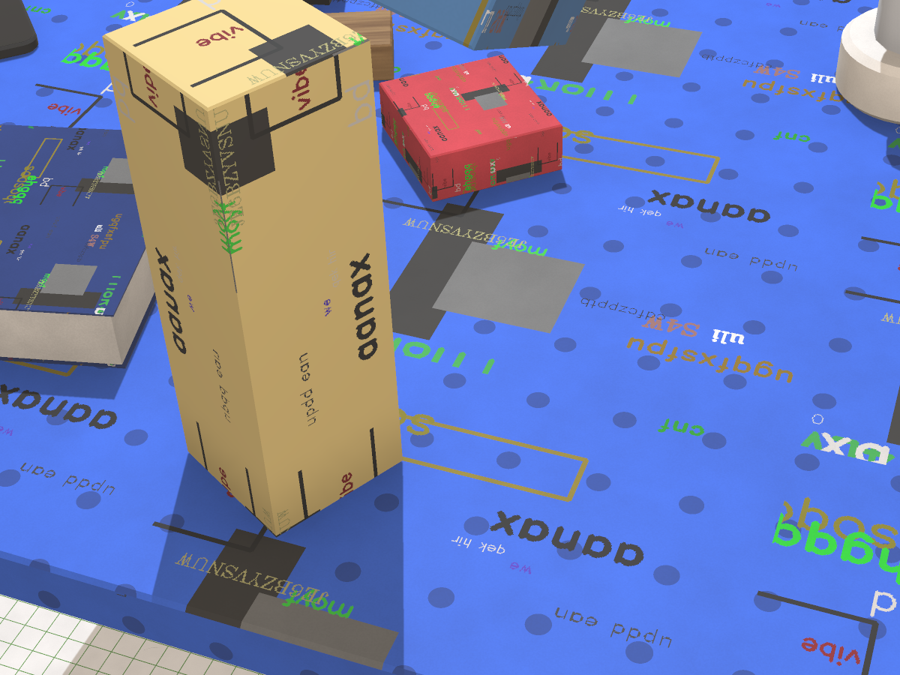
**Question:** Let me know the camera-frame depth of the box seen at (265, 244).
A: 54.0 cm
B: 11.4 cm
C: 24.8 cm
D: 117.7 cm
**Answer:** A

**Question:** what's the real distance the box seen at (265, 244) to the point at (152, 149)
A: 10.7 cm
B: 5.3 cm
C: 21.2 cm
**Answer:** B

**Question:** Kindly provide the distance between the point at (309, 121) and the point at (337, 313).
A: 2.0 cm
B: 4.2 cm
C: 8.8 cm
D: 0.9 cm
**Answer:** C

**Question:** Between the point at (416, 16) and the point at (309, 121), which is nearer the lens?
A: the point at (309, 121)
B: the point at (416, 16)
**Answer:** B

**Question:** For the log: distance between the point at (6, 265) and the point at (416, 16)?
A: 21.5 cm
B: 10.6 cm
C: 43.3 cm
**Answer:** C

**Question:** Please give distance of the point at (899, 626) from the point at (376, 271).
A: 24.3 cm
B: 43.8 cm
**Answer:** A

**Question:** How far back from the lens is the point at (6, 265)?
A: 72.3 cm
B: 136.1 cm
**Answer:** A

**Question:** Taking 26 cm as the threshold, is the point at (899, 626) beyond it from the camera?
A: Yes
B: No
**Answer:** A

